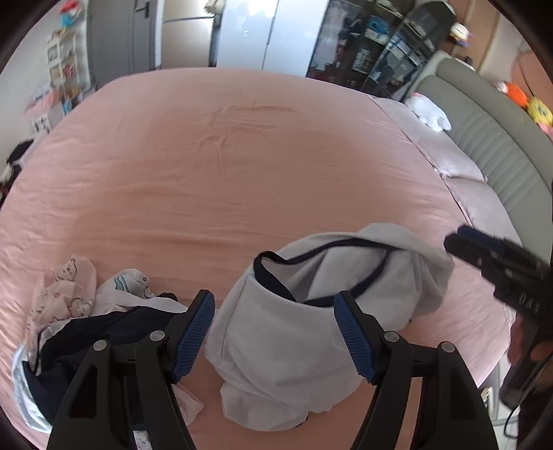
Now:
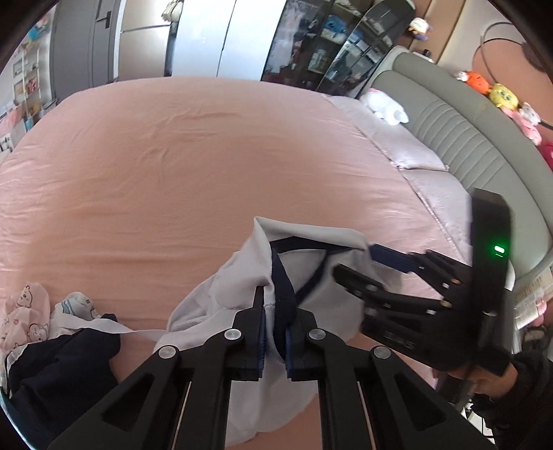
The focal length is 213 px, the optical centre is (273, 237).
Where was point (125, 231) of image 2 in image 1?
[184, 212]
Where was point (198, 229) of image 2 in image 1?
[260, 216]
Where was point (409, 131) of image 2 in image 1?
[451, 139]
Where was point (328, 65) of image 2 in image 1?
[372, 66]
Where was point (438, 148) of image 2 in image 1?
[478, 159]
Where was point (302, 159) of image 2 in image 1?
[355, 159]
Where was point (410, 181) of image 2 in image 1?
[452, 189]
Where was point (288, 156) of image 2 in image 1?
[342, 154]
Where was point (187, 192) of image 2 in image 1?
[248, 180]
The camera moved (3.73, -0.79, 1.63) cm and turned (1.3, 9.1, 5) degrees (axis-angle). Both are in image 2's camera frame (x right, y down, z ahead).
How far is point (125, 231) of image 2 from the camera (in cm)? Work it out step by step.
In image 1: (184, 212)
Lens distortion: too large to triangulate
Depth by eye ~ 26.5 cm
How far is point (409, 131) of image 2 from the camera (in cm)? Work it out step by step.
In image 1: (451, 139)
Lens distortion: too large to triangulate
Depth by eye ~ 89.6 cm
